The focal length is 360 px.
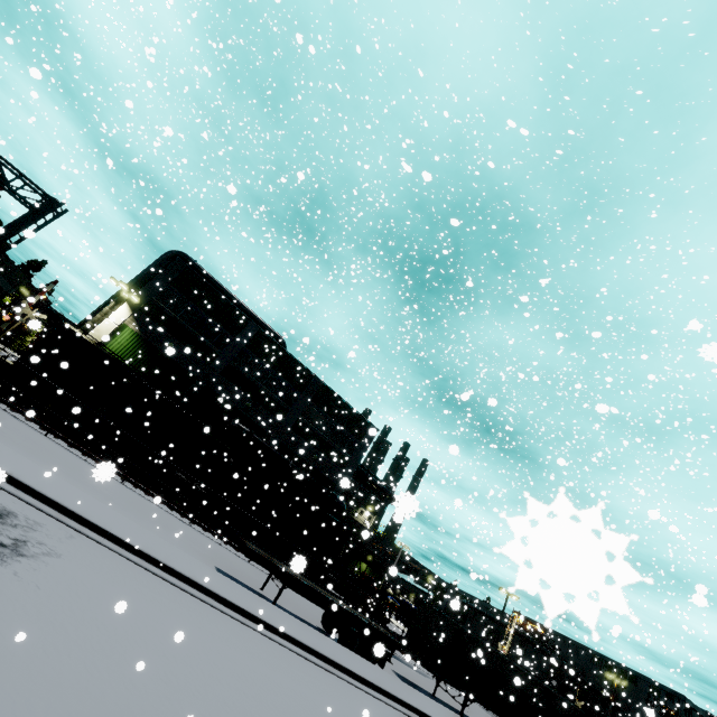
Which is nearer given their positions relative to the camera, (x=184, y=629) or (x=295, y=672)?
(x=184, y=629)

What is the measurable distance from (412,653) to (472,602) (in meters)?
62.0

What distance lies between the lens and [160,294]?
30000 mm

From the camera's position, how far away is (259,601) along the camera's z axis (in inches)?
544

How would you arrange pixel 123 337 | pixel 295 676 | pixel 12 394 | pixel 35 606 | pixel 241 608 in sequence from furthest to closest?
pixel 123 337 > pixel 12 394 > pixel 241 608 > pixel 295 676 > pixel 35 606

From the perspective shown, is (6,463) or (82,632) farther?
(6,463)

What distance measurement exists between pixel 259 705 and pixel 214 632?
258 cm

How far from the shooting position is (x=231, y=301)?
110 ft

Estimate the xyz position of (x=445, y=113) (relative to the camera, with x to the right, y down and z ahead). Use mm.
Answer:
(2006, -5655, 8281)

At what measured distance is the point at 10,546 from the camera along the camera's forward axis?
6.91m

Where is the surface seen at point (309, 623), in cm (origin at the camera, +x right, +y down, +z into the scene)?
(-250, 1361, 1842)

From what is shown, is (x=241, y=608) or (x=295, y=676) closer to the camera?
(x=295, y=676)

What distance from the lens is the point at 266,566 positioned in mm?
16375

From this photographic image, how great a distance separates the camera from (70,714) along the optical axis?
4.32 meters

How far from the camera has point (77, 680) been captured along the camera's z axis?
488cm

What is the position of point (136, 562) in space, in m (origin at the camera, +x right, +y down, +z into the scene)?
(-6.28, 5.77, 10.12)

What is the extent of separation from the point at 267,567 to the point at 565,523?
19028 millimetres

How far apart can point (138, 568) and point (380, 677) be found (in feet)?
37.1

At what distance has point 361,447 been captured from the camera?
36.4 metres

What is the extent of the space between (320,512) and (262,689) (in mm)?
20493

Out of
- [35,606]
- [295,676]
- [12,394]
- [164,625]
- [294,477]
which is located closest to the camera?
[35,606]

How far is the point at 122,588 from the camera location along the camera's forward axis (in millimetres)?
8250

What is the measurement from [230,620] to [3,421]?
1346 cm
